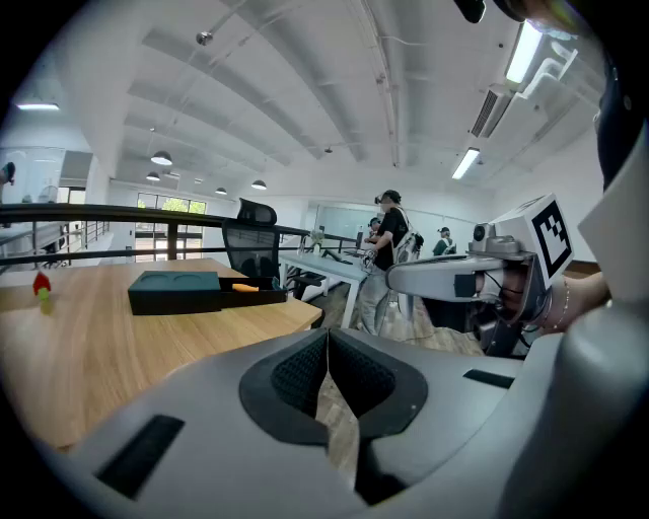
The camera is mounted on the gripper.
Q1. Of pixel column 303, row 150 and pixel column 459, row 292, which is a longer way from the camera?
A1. Pixel column 303, row 150.

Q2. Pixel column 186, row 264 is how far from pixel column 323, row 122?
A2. About 3.924 meters.

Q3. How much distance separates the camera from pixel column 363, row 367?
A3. About 0.074 meters.

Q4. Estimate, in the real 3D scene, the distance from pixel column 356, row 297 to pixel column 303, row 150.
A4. About 4.752 meters.

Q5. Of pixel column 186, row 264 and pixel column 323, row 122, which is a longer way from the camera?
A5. Pixel column 323, row 122.

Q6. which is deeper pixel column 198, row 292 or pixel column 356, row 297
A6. Pixel column 356, row 297.

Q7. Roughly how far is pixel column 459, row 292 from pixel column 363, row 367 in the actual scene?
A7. About 0.099 meters.

